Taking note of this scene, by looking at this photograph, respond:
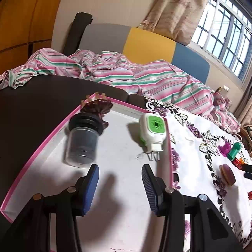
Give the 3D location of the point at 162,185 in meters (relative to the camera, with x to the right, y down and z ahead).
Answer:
(0.028, 0.045, 0.081)

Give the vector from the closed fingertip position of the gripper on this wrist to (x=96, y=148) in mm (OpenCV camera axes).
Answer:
(-36, -14, 37)

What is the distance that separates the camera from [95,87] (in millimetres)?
397

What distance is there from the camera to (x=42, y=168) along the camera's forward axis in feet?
0.45

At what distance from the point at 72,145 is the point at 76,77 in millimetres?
448

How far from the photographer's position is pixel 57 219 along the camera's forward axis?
39 millimetres

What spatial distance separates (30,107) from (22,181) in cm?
22.3

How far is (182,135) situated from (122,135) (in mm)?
187

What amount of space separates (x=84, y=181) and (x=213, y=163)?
35.3cm

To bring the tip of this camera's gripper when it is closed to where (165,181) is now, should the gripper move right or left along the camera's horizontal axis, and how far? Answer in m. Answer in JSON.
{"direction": "right", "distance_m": 0.068}

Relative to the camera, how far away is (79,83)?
0.39 m

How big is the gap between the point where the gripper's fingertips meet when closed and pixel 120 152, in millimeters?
76

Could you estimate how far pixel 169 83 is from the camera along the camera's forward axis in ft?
2.00

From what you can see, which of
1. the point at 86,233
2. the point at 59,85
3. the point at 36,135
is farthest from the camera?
the point at 59,85

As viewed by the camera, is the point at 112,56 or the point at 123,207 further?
the point at 112,56

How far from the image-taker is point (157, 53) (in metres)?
0.79

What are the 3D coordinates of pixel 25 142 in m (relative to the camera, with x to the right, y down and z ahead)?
(-0.190, 0.027, 0.164)

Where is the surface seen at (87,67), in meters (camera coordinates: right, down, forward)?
(-0.214, -0.341, 0.598)

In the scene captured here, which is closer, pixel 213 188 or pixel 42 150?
pixel 42 150

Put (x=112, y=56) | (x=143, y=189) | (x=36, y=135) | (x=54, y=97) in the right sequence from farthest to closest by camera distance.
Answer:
(x=112, y=56) > (x=54, y=97) > (x=36, y=135) > (x=143, y=189)

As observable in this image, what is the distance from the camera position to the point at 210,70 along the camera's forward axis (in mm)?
1011

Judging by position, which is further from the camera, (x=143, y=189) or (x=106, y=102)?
(x=106, y=102)

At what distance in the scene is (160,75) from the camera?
65.6 cm

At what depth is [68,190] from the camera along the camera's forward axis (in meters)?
0.07

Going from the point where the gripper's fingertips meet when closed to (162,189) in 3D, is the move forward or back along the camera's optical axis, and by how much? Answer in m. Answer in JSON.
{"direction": "back", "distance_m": 0.052}

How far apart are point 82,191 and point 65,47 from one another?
48.90 inches

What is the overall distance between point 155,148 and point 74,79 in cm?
40.4
